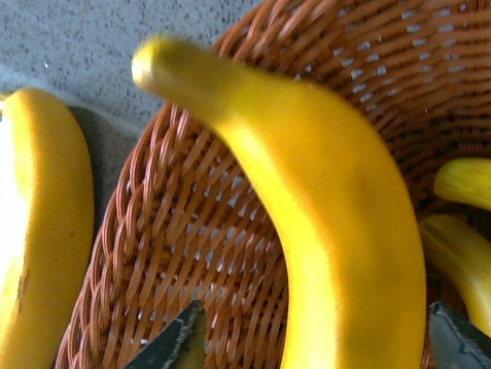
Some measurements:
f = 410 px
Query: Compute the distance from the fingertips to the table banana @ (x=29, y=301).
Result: About 16.0 cm
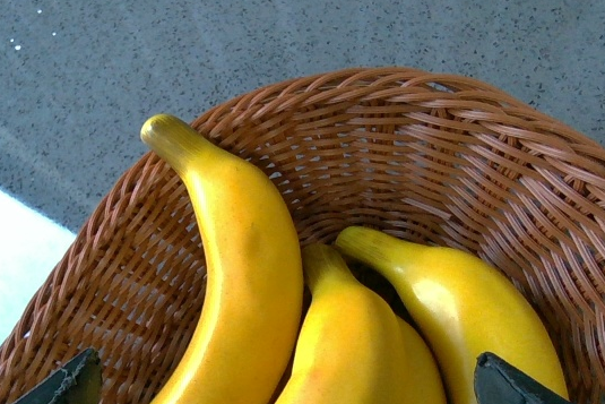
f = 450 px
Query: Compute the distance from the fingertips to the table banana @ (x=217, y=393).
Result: About 6.4 cm
